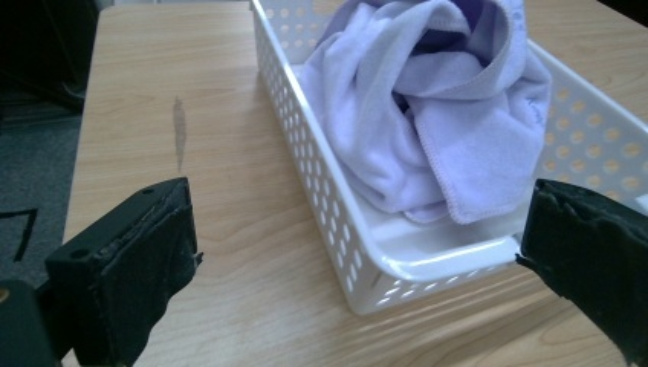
What is the distance between the camera and the point at (402, 142) (millimetres)? A rough figure will do.

233

What's the z-distance of the point at (184, 350) from the camera (millimetres)? A rough figure will do.

174

Quick one: depth of the point at (278, 83) (millimetres)? A rough figure will do.

241

